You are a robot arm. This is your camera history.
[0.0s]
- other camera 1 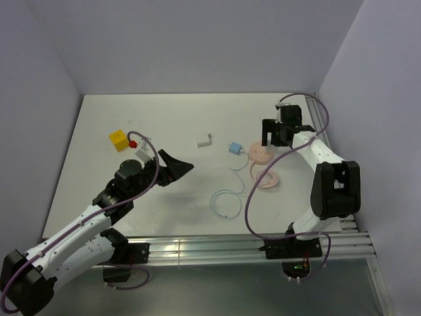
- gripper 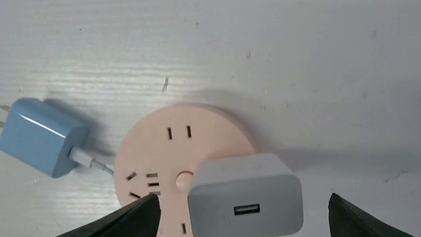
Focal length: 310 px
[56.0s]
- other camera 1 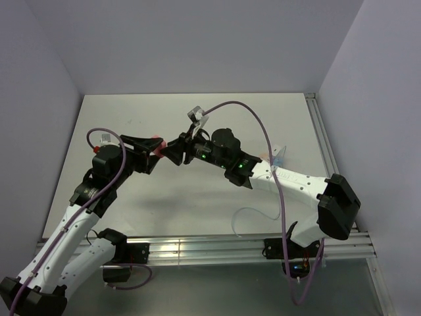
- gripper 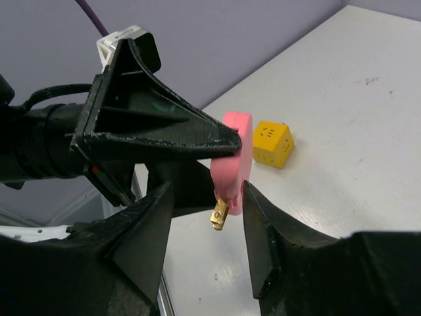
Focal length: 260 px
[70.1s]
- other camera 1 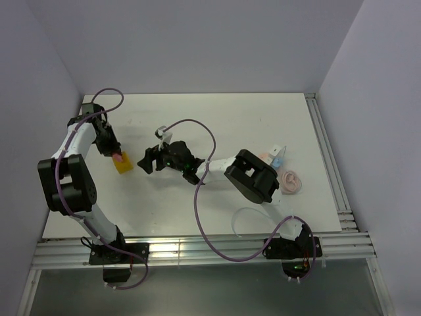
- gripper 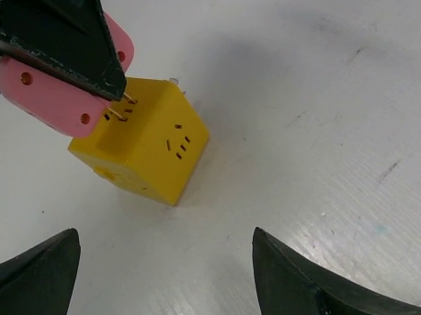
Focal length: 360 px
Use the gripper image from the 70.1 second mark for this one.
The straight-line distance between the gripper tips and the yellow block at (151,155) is 3.0 inches.
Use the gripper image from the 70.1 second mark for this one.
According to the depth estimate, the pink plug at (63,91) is 7.3 inches from the camera.
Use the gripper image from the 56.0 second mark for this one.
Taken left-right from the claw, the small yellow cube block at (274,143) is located 4.0 inches to the right.
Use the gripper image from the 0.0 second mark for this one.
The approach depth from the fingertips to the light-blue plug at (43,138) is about 2.4 inches.
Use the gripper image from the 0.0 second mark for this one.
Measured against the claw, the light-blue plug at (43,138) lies left.
